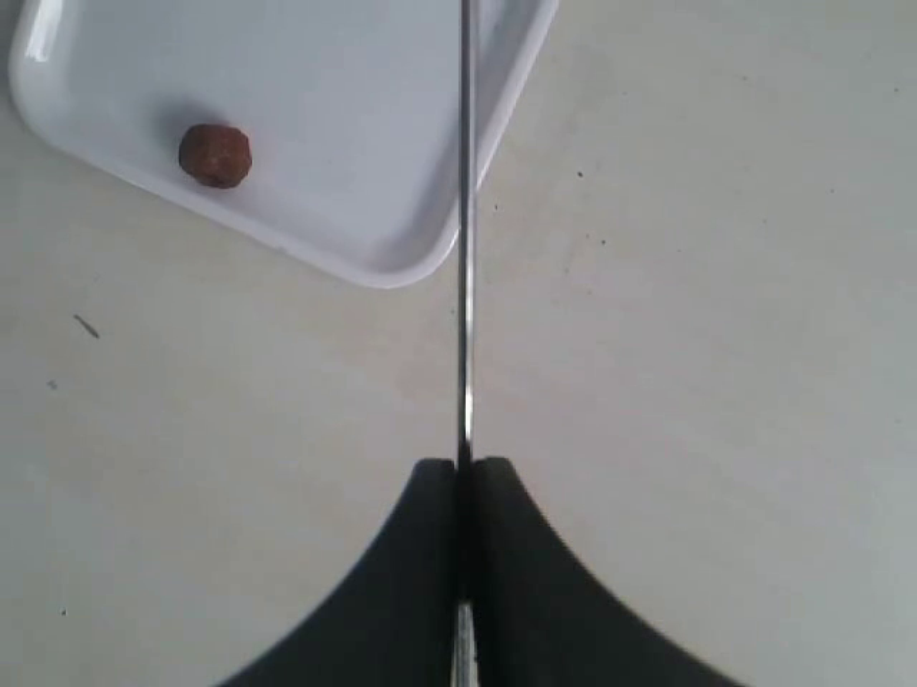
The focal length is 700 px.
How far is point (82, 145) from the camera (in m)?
0.288
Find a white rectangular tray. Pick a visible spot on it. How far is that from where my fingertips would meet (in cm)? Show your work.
Where the fingertips would meet: pixel (465, 513), depth ≈ 12.0 cm
White rectangular tray: pixel (338, 89), depth ≈ 27.4 cm
Ahead = object depth − fingertip depth = 27.4 − 12.0 = 15.4 cm
Right of the fingertips ≈ -4.7 cm
Down from the fingertips ≈ -12.1 cm
Straight-line distance = √(ahead² + right² + down²) = √(15.4² + (-4.7)² + (-12.1)²) = 20.1 cm
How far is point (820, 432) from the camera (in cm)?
26.9
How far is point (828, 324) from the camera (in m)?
0.263
